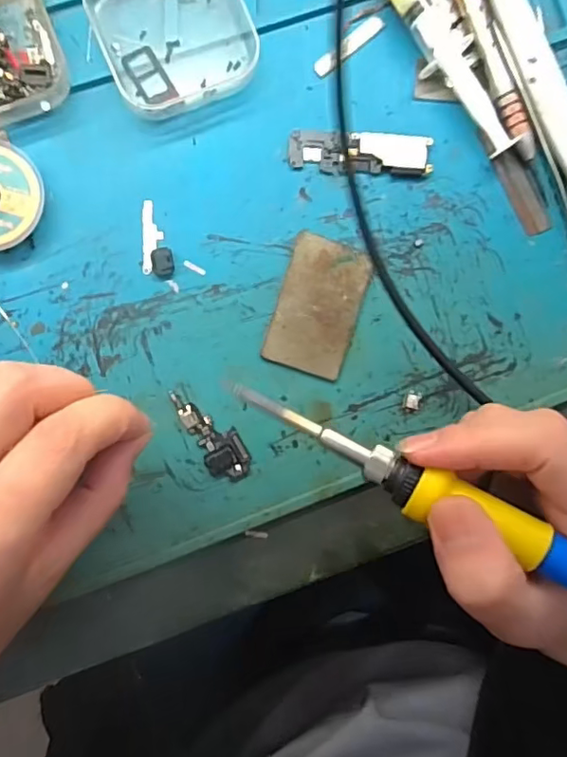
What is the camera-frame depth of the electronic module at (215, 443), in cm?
25.3
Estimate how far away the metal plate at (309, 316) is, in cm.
25.8
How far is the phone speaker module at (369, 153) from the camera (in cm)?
25.8
